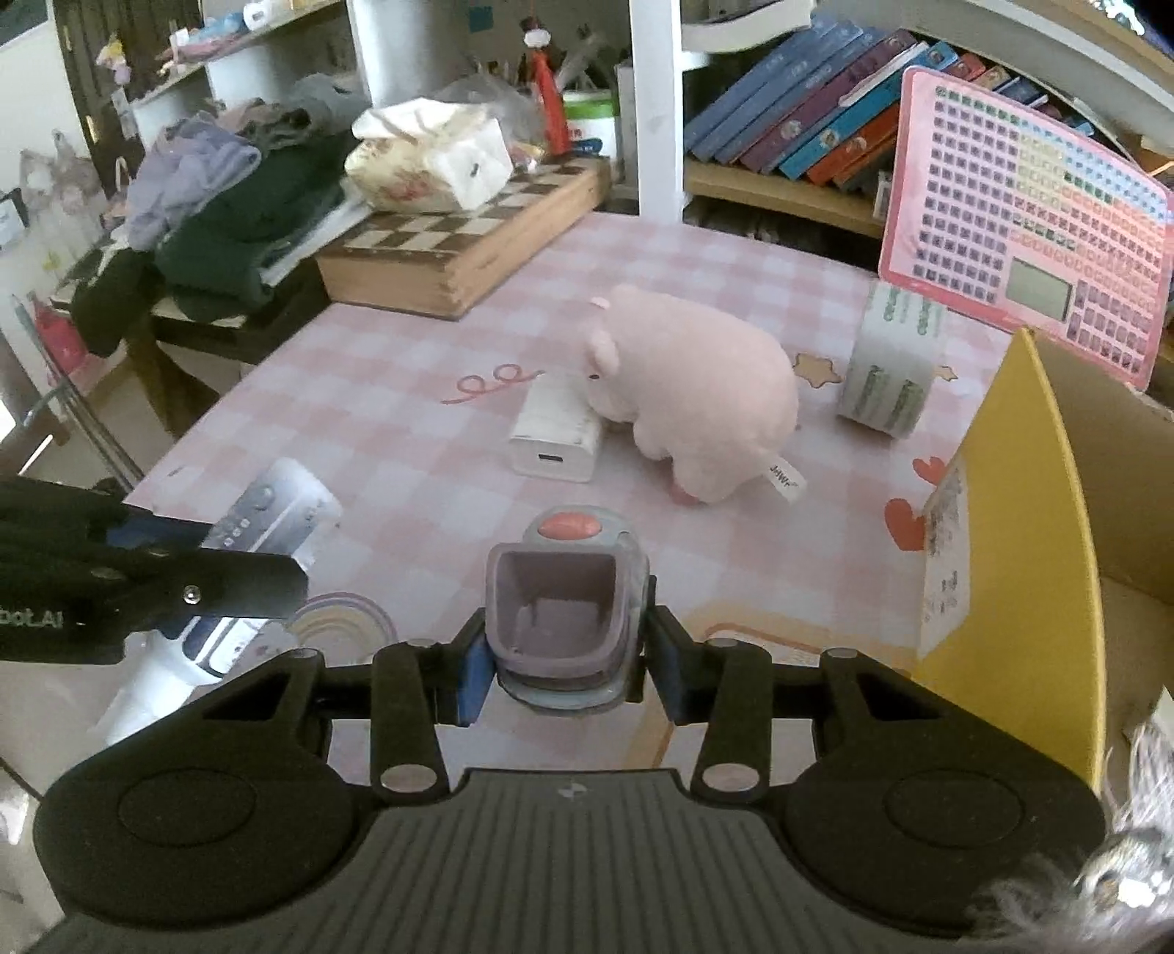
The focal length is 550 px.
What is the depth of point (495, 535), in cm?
25.9
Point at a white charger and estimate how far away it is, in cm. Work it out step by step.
Pixel: (556, 439)
Edges: (517, 420), (602, 431)
Apparent span = √((602 − 517)² + (431 − 420)²) = 86 px
Actual span ≈ 4.3 cm
Distance = focal length × actual span ÷ apparent span = 550 × 4.3 ÷ 86 = 27.5 cm
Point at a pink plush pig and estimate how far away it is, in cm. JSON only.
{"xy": [703, 385], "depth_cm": 22.2}
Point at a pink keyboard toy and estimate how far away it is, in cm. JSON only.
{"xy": [980, 236], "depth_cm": 33.3}
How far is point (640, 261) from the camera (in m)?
0.428
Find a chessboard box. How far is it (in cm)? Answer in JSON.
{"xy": [434, 266], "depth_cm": 35.5}
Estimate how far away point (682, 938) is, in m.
0.033
